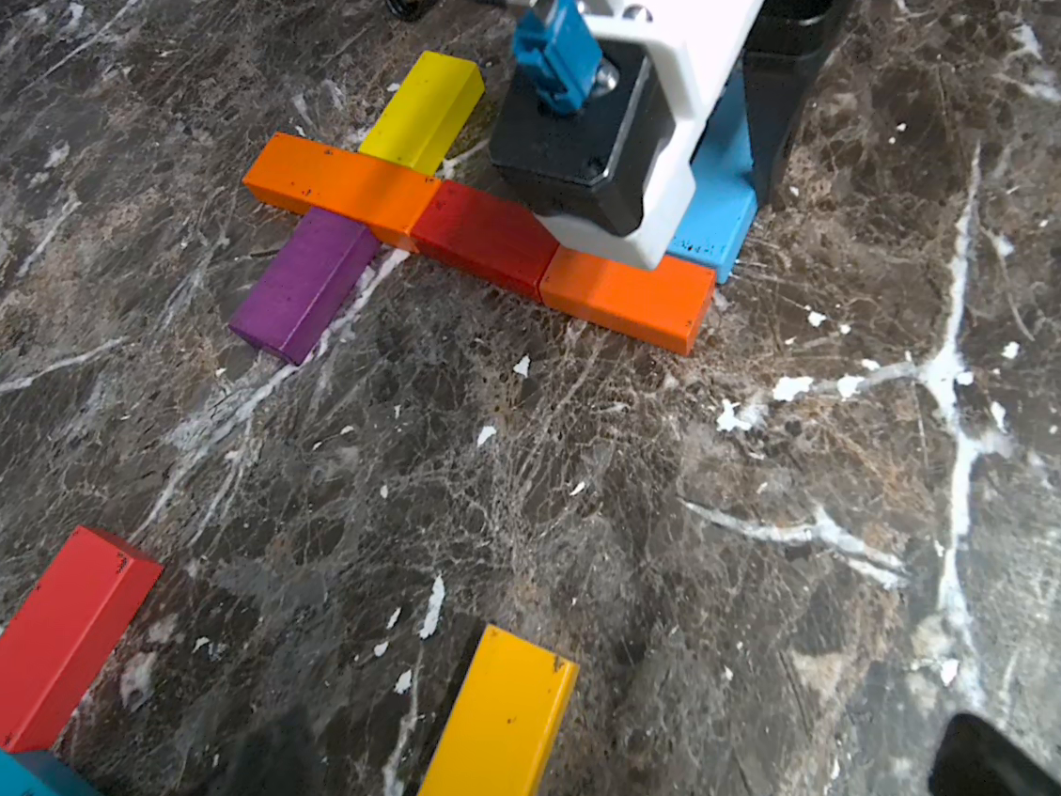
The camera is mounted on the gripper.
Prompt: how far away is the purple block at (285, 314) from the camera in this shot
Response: 24.7 centimeters

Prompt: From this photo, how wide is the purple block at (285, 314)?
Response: 3.2 centimeters

